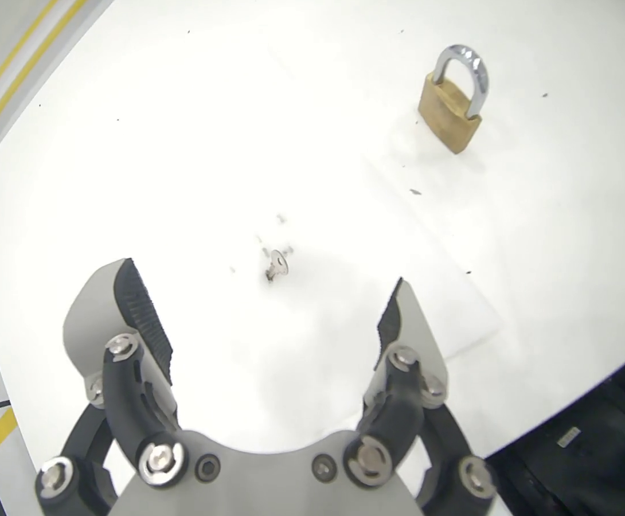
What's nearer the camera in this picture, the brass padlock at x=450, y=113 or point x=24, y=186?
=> brass padlock at x=450, y=113
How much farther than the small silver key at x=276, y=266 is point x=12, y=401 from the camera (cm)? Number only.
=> 3.9
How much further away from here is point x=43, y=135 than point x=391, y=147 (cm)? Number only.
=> 8.2
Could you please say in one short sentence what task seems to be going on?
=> The gripper seems to be reaching for a small metal key on a white surface.
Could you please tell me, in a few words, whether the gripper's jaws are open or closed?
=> Open, with nothing held
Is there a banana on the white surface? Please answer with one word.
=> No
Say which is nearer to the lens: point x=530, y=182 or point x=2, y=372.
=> point x=530, y=182
